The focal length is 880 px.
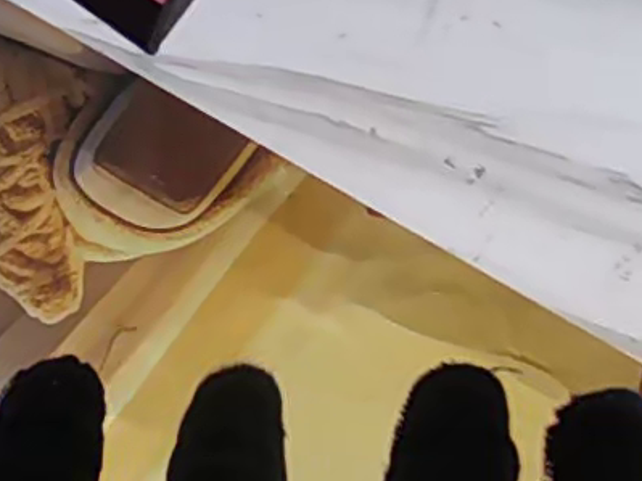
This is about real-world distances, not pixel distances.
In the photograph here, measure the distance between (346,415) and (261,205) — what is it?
0.15 meters

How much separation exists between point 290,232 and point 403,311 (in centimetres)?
8.5

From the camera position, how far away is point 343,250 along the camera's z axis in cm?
57.7

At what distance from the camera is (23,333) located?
52.9 centimetres

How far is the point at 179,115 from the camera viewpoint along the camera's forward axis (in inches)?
24.00

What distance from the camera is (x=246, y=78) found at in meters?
0.42

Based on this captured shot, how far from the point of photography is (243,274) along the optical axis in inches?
22.15

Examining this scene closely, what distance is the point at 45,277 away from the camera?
21.56 inches

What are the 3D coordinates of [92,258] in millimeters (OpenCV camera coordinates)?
(-149, 12, 559)

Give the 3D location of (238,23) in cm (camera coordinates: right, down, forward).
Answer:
(-3.6, -9.4, 37.9)

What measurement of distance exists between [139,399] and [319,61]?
0.25 m

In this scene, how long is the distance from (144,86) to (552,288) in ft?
1.03

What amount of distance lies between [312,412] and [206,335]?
0.254ft

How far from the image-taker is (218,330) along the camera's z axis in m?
0.54

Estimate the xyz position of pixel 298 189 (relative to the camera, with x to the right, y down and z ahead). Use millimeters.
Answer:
(-18, -34, 593)

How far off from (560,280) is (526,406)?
0.13 metres

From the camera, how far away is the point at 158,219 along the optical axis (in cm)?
57.3

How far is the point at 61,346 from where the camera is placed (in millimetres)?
526
